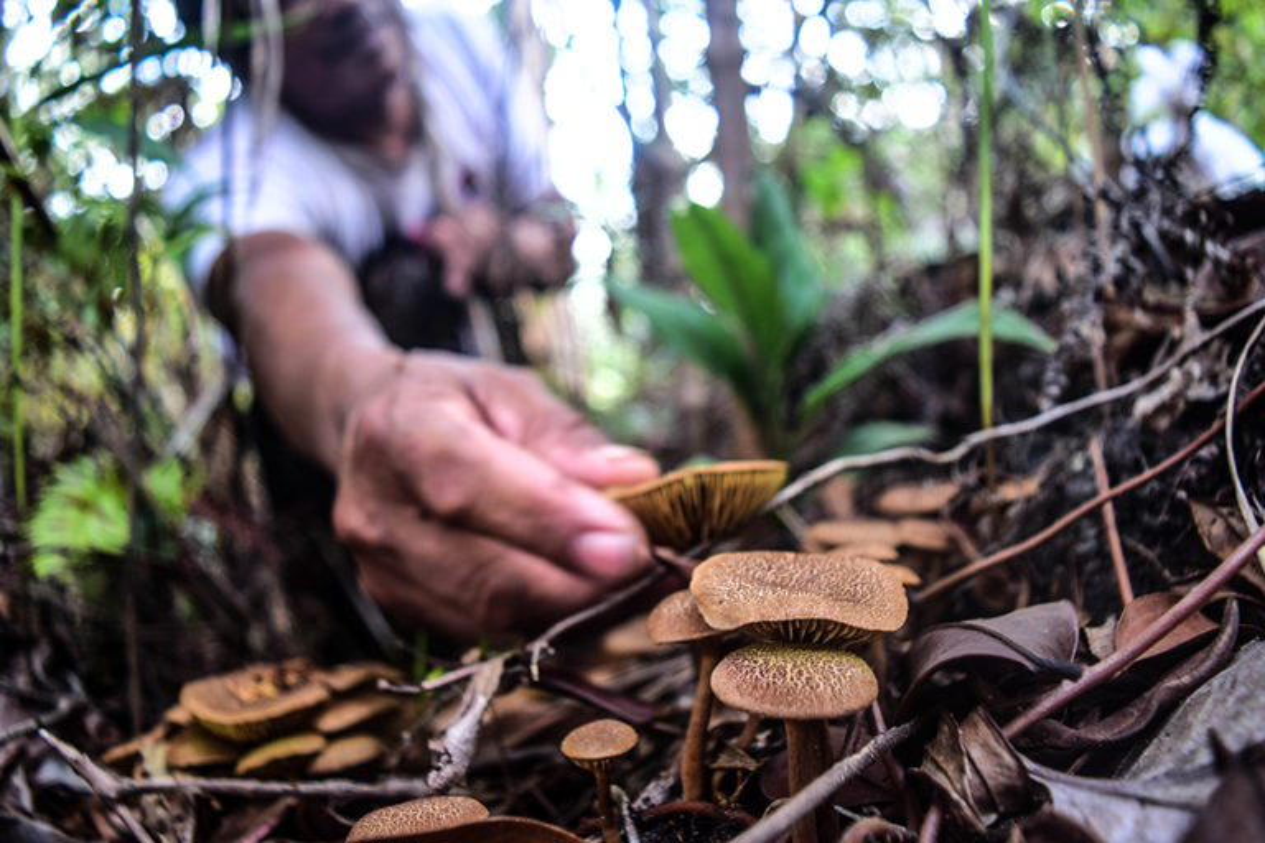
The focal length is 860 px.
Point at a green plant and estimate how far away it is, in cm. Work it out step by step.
Position in the image: (778, 315)
Opposite edges: (613, 282), (1048, 351)
Span in the image = sqrt((1048 - 613)**2 + (351 - 282)**2) = 440 px
Real span ~ 32.7 cm
Distance = focal length * real span / span in the image = 860 * 32.7 / 440 = 63.9 cm
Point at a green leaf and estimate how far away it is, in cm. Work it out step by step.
Position in the image: (921, 339)
Opposite edges: (806, 395), (1023, 316)
Span in the image = sqrt((1023 - 806)**2 + (395 - 316)**2) = 231 px
Real span ~ 13.5 cm
Distance = focal length * real span / span in the image = 860 * 13.5 / 231 = 50.3 cm
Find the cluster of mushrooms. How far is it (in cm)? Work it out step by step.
Position in the image: (275, 721)
Opposite edges: (104, 758), (407, 708)
Span in the image = sqrt((407 - 104)**2 + (758 - 708)**2) = 307 px
Real span ~ 14.4 cm
Distance = focal length * real span / span in the image = 860 * 14.4 / 307 = 40.3 cm
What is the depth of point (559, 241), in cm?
82.8
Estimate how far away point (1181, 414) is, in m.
0.350
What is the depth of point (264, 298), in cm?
57.2
